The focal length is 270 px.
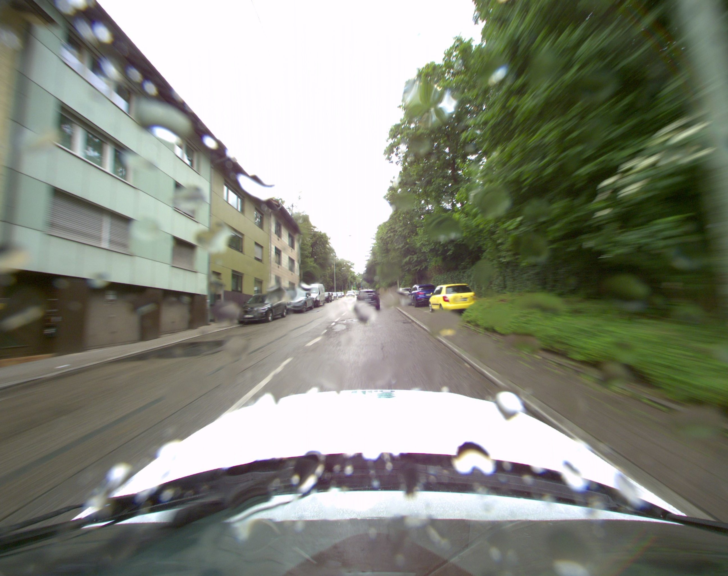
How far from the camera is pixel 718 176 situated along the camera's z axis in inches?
108

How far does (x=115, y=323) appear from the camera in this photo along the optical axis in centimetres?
972

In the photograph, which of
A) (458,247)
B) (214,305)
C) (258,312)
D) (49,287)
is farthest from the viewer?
(458,247)

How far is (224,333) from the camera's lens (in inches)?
440

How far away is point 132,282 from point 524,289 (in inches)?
579

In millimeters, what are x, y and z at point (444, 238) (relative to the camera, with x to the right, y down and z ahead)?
(4710, -2918, 16951)

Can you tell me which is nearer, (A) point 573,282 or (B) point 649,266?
(B) point 649,266

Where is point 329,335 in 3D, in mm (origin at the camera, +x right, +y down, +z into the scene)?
(-1326, 1639, 9191)

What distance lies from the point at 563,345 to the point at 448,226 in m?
12.6

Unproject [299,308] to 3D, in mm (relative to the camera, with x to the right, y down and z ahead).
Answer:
(-5367, 1695, 20993)

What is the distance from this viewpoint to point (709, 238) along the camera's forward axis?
2858 mm

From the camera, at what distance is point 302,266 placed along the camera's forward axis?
38511mm

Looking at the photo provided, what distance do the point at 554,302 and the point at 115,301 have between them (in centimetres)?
1417

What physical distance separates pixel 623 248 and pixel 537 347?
2.32 metres

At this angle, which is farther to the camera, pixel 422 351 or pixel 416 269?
pixel 416 269

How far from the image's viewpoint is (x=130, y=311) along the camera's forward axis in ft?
34.1

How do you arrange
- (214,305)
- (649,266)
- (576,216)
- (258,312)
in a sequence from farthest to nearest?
(214,305) > (258,312) > (576,216) > (649,266)

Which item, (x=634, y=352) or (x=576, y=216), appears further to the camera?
(x=576, y=216)

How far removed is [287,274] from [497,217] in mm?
24157

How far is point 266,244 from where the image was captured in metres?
23.5

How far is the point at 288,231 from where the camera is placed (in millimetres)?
29806

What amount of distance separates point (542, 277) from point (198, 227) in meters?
16.0

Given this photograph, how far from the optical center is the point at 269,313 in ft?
50.5
